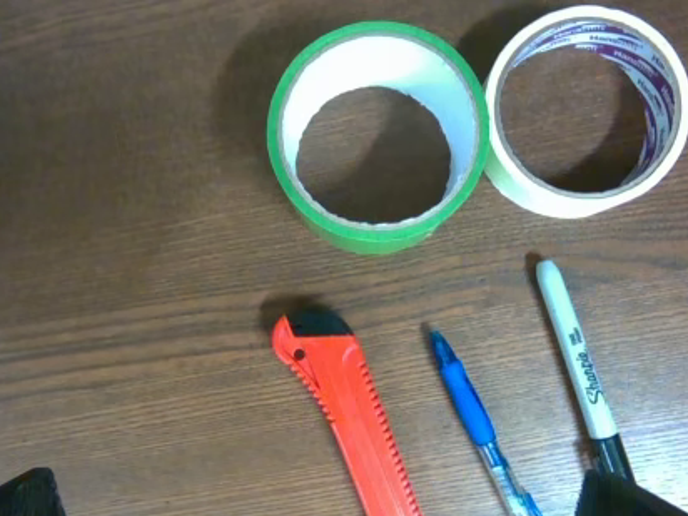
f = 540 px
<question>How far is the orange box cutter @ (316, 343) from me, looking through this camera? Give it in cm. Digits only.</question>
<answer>25.1</answer>
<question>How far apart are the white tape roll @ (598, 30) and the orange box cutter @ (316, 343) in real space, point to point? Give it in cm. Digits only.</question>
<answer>19.3</answer>
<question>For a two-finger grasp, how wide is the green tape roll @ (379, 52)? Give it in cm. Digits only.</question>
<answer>8.9</answer>
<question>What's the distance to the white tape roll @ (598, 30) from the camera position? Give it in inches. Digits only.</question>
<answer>9.7</answer>
